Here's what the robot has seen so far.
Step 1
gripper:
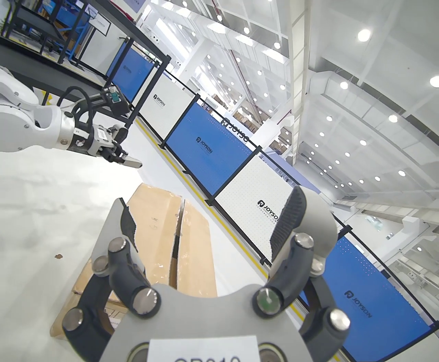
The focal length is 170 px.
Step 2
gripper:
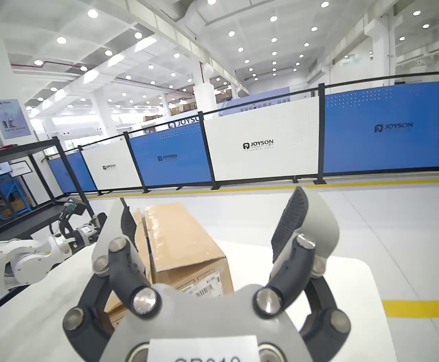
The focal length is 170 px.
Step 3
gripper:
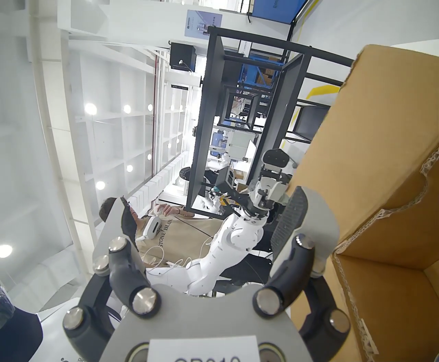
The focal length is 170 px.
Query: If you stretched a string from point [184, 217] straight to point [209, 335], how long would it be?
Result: around 112cm
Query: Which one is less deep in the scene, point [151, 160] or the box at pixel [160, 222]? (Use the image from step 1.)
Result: the box at pixel [160, 222]
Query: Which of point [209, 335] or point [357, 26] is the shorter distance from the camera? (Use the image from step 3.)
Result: point [209, 335]
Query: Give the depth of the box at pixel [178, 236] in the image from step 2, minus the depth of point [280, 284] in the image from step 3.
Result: 30cm
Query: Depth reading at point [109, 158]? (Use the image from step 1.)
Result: around 37cm
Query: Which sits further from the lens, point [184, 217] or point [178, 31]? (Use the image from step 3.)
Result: point [178, 31]
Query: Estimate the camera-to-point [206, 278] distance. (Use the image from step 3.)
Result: around 55cm
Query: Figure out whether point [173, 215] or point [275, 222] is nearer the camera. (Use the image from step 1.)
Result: point [173, 215]
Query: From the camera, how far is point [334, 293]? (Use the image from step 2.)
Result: around 34cm
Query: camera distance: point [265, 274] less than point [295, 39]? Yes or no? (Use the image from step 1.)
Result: yes
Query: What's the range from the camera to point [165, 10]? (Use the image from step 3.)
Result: around 270cm
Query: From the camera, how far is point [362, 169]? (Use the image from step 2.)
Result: around 199cm
